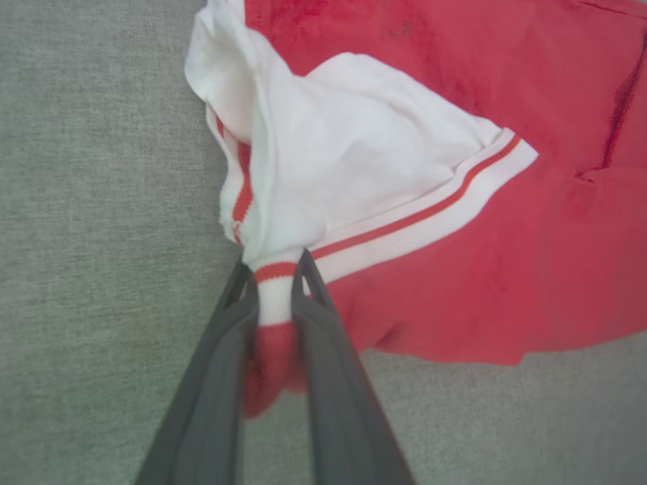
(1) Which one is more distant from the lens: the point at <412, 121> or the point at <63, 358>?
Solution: The point at <412, 121>
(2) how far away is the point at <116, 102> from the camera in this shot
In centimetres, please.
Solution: 11.9 centimetres
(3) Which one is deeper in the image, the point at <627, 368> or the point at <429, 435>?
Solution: The point at <627, 368>
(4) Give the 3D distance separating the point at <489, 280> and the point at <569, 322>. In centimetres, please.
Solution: 5.5 centimetres
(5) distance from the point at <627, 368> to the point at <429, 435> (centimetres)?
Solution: 13.6 centimetres
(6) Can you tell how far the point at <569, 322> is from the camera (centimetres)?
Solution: 17.3 centimetres
